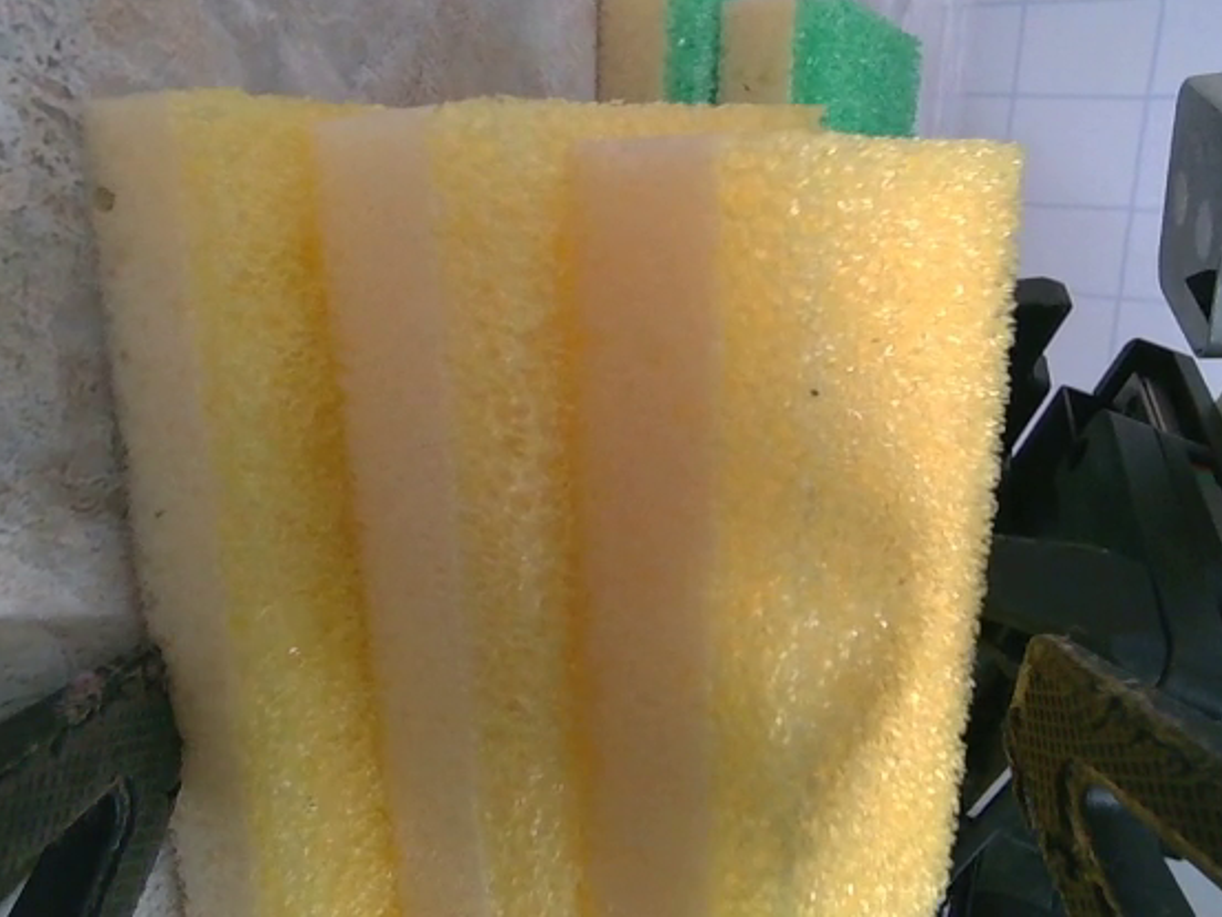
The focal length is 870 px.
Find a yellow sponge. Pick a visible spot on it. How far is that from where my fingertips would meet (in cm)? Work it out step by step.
Where the fingertips would meet: at (593, 689), depth ≈ 9.6 cm
Yellow sponge: at (202, 199), depth ≈ 7.6 cm
Ahead = object depth − fingertip depth = 7.6 − 9.6 = -2.0 cm
Right of the fingertips ≈ -3.5 cm
Down from the fingertips ≈ -5.0 cm
Straight-line distance = √(ahead² + right² + down²) = √((-2.0)² + (-3.5)² + (-5.0)²) = 6.4 cm
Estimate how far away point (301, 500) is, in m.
0.09
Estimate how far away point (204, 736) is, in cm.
9.1
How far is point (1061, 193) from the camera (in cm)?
63.5
